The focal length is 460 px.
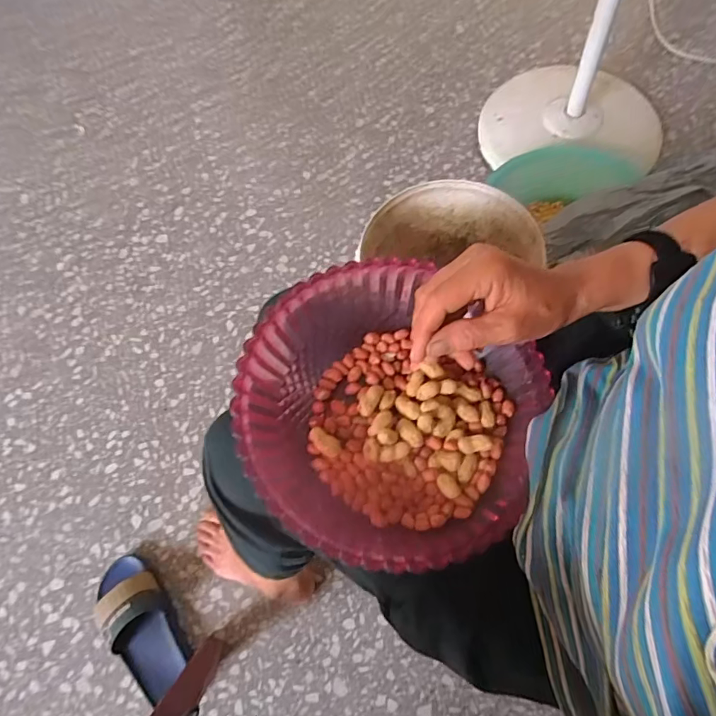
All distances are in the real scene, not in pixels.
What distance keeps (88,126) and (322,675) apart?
1395 mm

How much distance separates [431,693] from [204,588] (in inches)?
15.44

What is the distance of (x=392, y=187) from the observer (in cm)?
109.9

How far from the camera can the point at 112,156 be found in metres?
1.25

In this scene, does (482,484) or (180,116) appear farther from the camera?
(180,116)

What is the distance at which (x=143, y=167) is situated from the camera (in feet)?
4.01

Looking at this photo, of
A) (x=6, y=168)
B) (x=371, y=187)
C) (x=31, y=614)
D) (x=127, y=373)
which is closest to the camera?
(x=31, y=614)

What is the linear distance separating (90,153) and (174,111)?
232 millimetres

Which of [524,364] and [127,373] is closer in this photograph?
[524,364]

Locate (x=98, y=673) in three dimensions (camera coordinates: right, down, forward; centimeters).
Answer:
(-39.5, 48.9, 69.3)

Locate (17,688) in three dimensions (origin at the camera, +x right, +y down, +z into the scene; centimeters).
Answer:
(-52.1, 51.3, 70.3)

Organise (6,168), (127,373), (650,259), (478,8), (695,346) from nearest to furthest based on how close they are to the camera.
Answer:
(695,346)
(650,259)
(127,373)
(6,168)
(478,8)

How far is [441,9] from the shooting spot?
4.659 ft

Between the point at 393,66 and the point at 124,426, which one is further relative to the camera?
the point at 393,66

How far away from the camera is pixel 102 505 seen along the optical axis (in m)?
0.82

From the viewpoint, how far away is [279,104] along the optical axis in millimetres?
1287

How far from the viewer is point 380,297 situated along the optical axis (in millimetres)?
398

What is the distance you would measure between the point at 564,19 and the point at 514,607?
1553 mm

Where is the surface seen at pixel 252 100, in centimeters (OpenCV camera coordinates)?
(-25.8, -64.0, 130.0)

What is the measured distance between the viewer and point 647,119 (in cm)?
111.4

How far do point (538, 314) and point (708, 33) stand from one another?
1.49 m

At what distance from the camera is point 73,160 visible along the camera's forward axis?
49.62 inches

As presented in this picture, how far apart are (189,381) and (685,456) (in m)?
0.85
